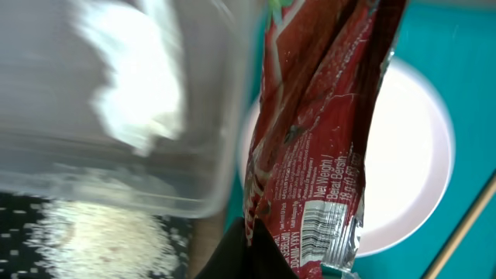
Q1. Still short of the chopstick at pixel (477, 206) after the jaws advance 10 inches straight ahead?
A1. no

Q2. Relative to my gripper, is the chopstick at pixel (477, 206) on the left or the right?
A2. right

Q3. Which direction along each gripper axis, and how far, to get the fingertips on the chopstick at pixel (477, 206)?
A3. right 8.8 inches / down 3.6 inches / forward 4.7 inches

